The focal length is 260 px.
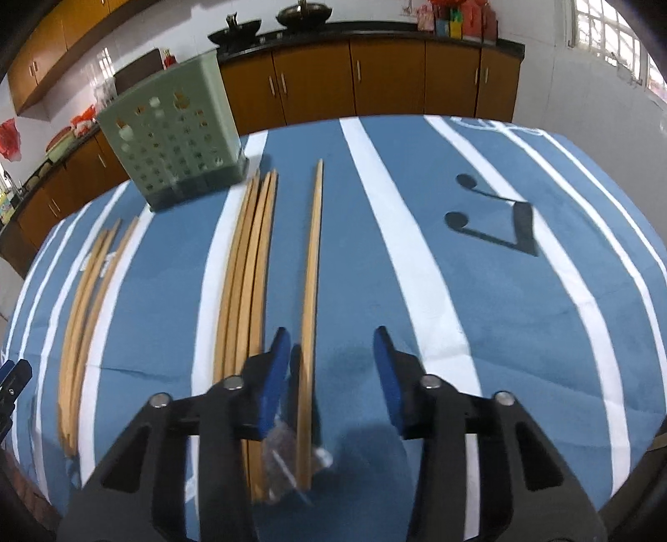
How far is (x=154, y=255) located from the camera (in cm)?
20.0

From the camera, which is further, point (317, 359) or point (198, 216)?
point (198, 216)

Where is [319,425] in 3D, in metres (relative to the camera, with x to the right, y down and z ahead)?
(-0.006, 0.076, 0.111)

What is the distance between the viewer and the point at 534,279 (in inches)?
5.68

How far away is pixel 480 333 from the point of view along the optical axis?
0.423 ft

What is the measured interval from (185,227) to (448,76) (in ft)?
5.232

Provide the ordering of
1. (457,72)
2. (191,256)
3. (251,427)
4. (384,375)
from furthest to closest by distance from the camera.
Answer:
(457,72)
(191,256)
(384,375)
(251,427)

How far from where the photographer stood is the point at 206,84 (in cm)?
15.7

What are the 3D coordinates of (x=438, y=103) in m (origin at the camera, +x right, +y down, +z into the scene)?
(0.634, -1.013, 1.198)

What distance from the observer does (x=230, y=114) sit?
21.6cm

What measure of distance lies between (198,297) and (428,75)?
61.56 inches

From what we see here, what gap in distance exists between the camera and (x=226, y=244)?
195 millimetres

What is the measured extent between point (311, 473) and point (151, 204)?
0.308 meters

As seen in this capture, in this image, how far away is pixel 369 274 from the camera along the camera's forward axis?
0.533ft

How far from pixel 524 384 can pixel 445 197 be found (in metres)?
0.163

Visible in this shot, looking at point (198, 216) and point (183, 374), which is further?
point (198, 216)

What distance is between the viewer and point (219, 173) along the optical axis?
23.7 cm

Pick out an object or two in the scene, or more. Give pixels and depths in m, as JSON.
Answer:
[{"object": "single chopstick", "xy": [310, 292], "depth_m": 0.153}, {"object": "green perforated holder", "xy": [175, 138], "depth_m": 0.190}, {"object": "table", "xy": [520, 313], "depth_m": 0.132}]
